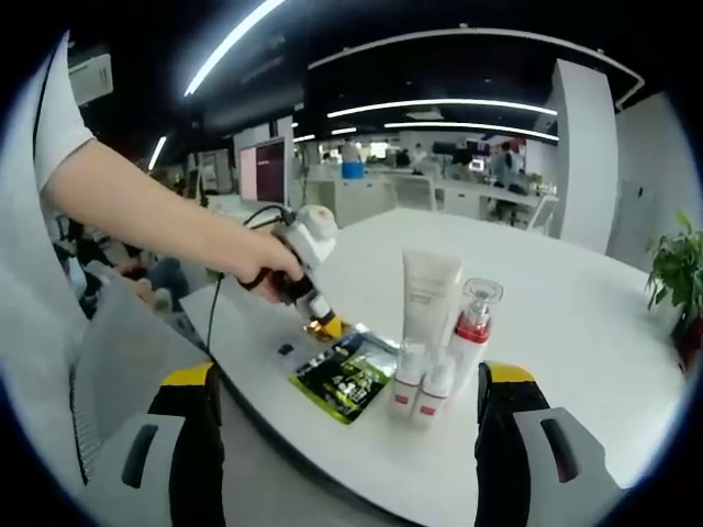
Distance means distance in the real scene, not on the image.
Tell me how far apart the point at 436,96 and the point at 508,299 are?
15.234 feet

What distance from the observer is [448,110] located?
12.095 feet

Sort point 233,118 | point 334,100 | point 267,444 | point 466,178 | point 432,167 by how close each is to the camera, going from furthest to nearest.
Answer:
point 334,100 → point 466,178 → point 432,167 → point 233,118 → point 267,444

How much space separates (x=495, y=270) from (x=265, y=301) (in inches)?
23.48

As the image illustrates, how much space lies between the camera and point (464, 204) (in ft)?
7.059

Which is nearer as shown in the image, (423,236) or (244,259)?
(244,259)

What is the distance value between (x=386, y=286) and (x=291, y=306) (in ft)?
0.706

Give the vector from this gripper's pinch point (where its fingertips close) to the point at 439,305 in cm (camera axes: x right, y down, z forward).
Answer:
(8.0, -1.5, 8.8)

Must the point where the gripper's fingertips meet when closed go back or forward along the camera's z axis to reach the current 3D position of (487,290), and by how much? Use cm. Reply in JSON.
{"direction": "forward", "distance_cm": 6.1}

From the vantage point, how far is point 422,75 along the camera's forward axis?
2.800 meters

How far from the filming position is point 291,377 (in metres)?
0.301

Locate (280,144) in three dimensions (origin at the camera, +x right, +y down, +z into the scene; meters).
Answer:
(-0.209, -0.379, 0.638)

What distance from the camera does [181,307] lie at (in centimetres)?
47.8

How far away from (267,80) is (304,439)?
82.0cm

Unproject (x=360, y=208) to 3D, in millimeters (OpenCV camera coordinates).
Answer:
(167, -726, 2881)

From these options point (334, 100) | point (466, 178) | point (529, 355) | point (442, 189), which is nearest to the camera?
point (529, 355)

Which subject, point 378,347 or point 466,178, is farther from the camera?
point 466,178

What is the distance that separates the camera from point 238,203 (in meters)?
0.868

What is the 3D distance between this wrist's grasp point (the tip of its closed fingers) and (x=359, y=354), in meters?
0.223

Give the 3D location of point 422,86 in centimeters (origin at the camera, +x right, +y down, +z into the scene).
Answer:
(135.8, -326.2, 314.6)

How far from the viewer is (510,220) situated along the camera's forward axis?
281.9 cm

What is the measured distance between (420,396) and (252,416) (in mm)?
230

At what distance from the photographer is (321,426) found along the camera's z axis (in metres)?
0.229

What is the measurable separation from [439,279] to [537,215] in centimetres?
174.8

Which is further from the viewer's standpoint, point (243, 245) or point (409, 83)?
point (409, 83)

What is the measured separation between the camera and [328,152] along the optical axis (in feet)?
15.589

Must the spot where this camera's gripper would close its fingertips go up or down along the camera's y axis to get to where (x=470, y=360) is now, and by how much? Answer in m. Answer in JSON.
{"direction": "down", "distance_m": 0.041}
